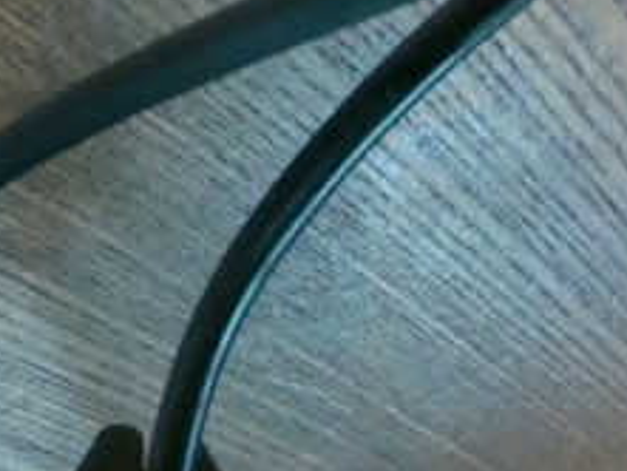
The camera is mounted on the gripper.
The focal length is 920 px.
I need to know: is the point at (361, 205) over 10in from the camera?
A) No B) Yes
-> A
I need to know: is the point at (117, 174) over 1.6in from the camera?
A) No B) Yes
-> B
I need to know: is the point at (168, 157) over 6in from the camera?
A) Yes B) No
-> B
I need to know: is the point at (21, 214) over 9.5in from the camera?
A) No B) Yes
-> A
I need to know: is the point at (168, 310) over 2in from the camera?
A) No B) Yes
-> B
